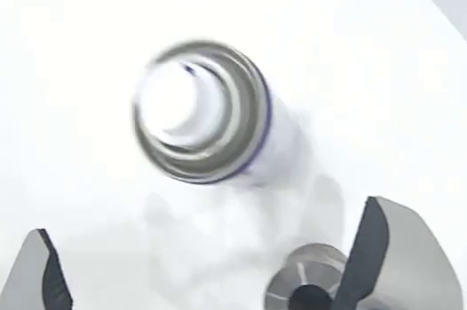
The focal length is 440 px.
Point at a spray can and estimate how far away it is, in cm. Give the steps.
Pixel: (203, 123)
Edges: (214, 183), (216, 44)
Size in pixels = √((216 - 214)² + (183 - 44)²) = 139 px
True size ≈ 4.2 cm
Distance = focal length · true size / size in pixels = 440 · 4.2 / 139 = 13.3 cm
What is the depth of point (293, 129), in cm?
21.8
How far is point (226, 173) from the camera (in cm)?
13.6
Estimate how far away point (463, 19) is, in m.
0.743
